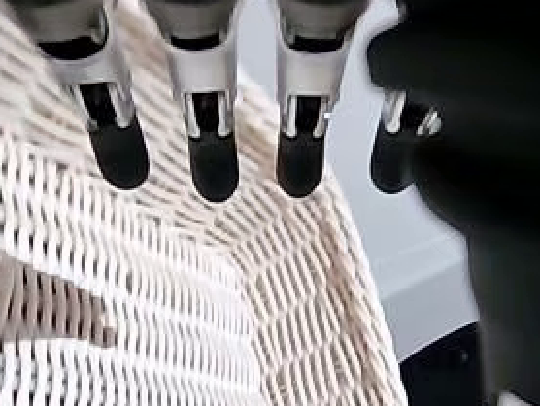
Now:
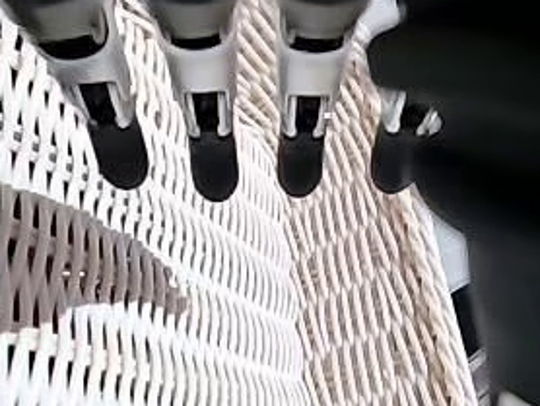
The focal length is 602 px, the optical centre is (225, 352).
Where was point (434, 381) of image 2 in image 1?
out of view
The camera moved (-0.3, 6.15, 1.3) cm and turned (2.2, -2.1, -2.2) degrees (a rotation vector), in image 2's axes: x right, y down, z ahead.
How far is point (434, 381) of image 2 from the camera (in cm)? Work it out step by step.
In image 1: out of view, so can't triangulate
Depth by eye: about 22.2 cm
